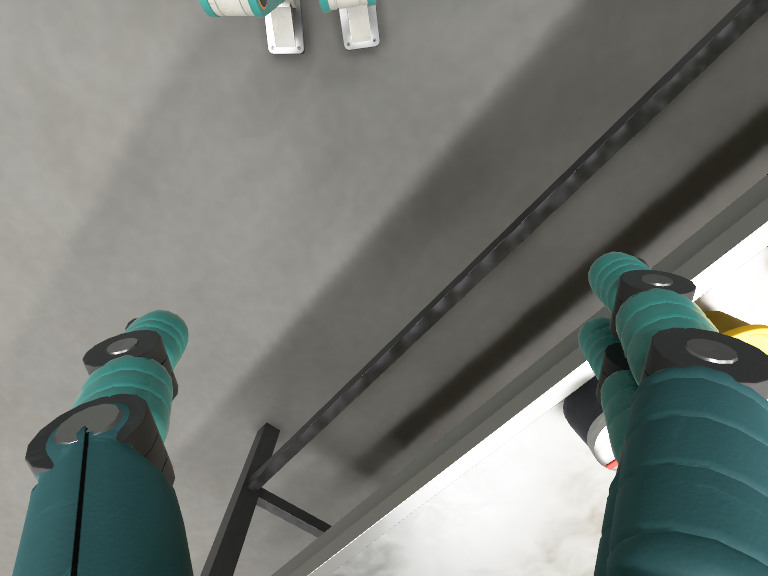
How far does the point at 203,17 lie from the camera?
1.02 metres

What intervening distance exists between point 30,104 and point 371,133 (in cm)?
98.8

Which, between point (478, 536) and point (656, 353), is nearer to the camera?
point (656, 353)

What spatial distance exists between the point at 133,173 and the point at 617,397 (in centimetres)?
142.5

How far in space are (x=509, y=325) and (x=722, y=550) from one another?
4.739 feet

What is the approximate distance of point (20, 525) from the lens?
6.048 feet

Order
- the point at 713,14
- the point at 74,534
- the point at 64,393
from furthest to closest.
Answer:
the point at 64,393 > the point at 713,14 > the point at 74,534

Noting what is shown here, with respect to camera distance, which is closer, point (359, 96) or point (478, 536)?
point (478, 536)

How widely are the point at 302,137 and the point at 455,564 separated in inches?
43.28

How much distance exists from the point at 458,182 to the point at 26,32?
49.84 inches

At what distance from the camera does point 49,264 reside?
130.5cm

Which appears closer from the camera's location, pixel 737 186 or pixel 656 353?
pixel 656 353

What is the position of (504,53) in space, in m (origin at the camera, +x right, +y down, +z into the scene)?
(0.335, -0.651, 1.061)

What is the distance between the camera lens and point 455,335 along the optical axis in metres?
1.43

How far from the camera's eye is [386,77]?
108.3 centimetres

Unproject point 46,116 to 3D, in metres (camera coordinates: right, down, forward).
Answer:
(-0.988, -0.502, 1.119)

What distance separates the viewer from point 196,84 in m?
1.09

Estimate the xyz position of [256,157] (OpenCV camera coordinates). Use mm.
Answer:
(-390, -399, 1168)

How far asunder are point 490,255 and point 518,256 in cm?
36.9

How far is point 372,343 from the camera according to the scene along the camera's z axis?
143.9 centimetres

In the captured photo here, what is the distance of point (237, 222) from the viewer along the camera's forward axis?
1249mm

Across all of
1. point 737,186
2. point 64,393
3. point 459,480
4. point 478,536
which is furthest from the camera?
point 64,393

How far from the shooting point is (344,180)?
1.20m
